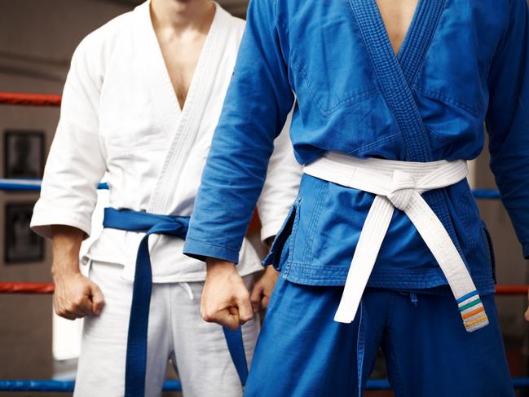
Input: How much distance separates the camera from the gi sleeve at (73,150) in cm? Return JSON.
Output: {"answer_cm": 272}
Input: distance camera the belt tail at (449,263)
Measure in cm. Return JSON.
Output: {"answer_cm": 207}
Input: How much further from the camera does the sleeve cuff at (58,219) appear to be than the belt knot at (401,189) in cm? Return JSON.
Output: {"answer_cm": 59}
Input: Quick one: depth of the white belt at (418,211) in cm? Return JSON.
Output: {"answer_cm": 209}
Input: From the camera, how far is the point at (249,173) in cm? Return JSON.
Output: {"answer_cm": 221}
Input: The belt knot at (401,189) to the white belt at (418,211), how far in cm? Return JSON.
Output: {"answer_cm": 5}
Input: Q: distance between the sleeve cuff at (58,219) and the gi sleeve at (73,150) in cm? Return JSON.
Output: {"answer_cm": 18}
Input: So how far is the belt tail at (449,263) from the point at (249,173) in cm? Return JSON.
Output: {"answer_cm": 43}
